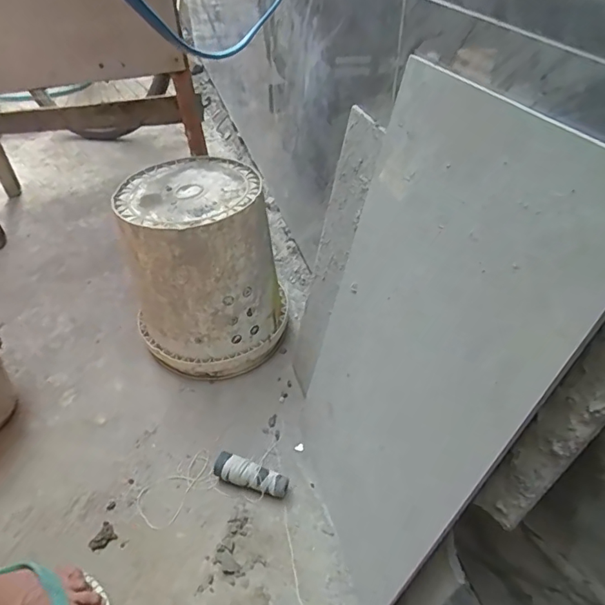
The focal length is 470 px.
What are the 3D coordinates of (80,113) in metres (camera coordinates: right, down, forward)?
(-0.704, -0.599, 1.478)

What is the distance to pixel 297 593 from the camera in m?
0.634

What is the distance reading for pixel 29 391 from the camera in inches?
36.04

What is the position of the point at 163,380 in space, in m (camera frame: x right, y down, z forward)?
(-0.282, 0.159, 0.943)

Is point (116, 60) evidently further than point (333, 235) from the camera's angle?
Yes

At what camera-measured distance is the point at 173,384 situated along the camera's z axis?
3.063ft

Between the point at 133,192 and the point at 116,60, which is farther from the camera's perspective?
the point at 116,60

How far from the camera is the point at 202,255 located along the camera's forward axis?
762 mm

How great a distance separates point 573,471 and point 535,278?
0.556ft

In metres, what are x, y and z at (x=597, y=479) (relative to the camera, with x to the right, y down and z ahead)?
(0.229, 0.137, 0.361)

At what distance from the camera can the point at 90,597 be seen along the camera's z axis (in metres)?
0.621

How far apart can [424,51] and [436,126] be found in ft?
0.261

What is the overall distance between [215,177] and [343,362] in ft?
1.428

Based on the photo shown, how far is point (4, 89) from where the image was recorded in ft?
3.504

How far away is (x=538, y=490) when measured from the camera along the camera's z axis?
37.7 cm

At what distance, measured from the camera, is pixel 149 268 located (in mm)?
772

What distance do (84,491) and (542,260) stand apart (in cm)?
76.3

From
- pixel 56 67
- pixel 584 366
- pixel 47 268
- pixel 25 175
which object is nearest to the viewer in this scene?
pixel 584 366

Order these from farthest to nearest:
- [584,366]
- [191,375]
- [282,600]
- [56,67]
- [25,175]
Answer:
[25,175] → [56,67] → [191,375] → [282,600] → [584,366]

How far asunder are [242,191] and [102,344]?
470mm

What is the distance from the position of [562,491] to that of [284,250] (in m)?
0.920

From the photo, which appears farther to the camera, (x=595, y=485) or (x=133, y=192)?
(x=133, y=192)

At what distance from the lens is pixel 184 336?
2.859 feet
